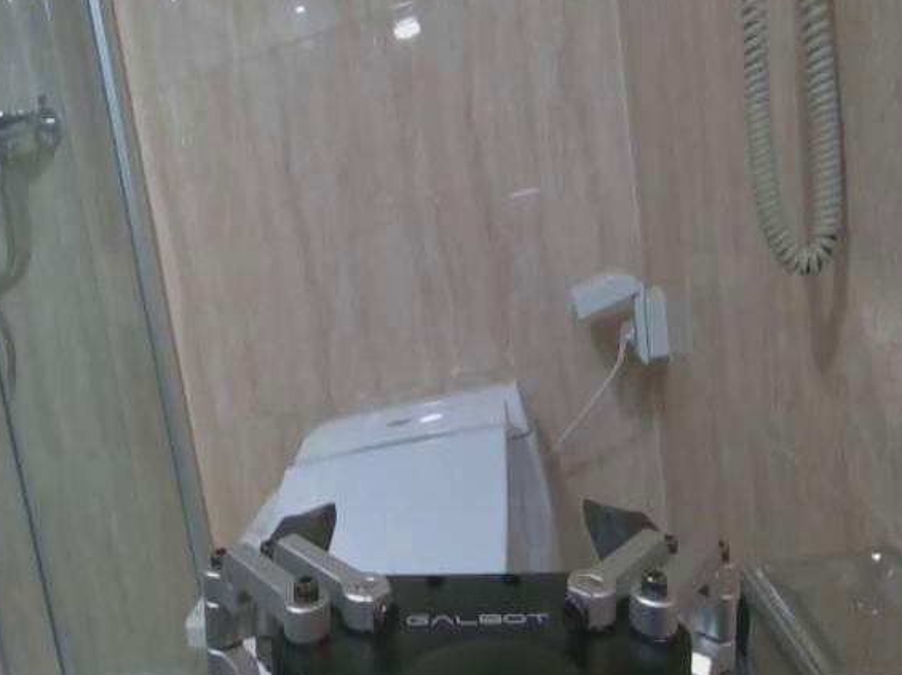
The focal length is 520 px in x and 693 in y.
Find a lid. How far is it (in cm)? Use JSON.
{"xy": [492, 407], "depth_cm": 89.9}
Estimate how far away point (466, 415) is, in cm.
89.7
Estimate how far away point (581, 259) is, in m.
1.10
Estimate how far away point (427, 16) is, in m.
1.12
